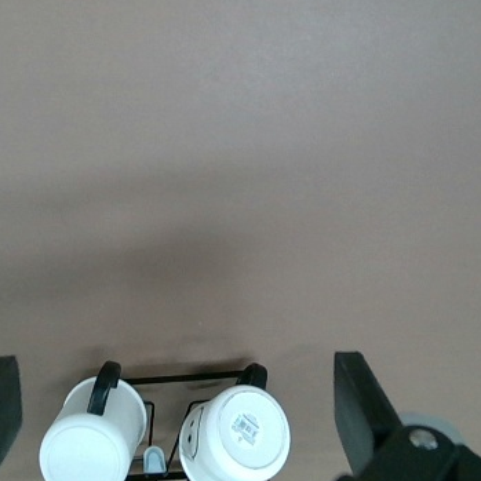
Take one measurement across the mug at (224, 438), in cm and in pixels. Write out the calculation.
Real size ≈ 11.9 cm
Edge pixels: (180, 458), (283, 412)
Apparent size = √((283 - 180)² + (458 - 412)²) = 113 px
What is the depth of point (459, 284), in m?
0.628
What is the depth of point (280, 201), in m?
0.622
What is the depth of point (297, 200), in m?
0.622
